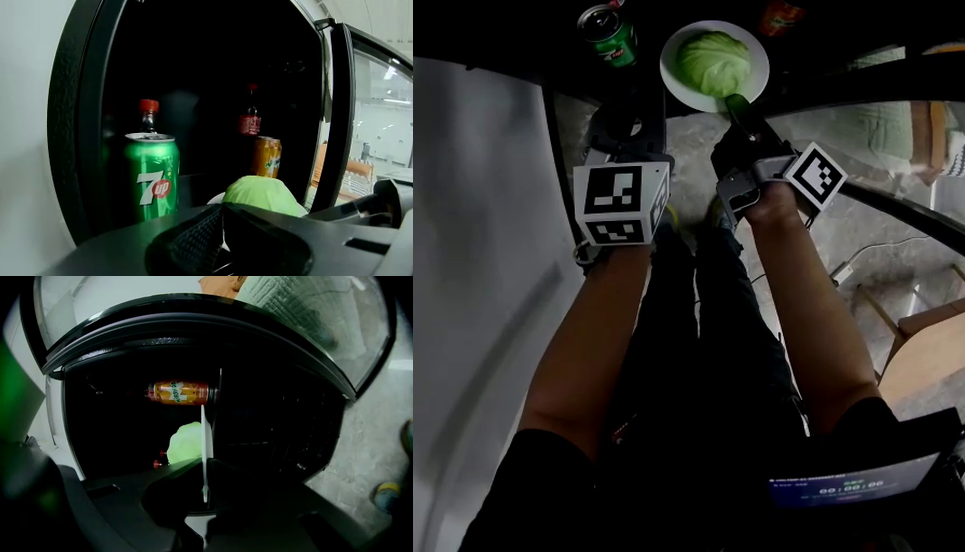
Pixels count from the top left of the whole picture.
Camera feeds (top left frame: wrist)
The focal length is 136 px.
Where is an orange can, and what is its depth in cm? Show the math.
Location: (268, 156)
Edge pixels: (253, 155), (280, 159)
Size in the image = √((280 - 253)² + (159 - 155)²) = 27 px
Real size ≈ 5.6 cm
Depth = focal length · real size / size in the image = 136 · 5.6 / 27 = 28.2 cm
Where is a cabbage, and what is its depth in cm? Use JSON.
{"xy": [263, 194], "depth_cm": 13.9}
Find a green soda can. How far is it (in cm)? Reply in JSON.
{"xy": [152, 177], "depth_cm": 11.4}
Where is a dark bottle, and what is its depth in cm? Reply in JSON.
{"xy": [249, 119], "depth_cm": 30.7}
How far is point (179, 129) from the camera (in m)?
0.318
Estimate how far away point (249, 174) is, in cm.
28.7
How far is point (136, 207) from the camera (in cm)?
11.1
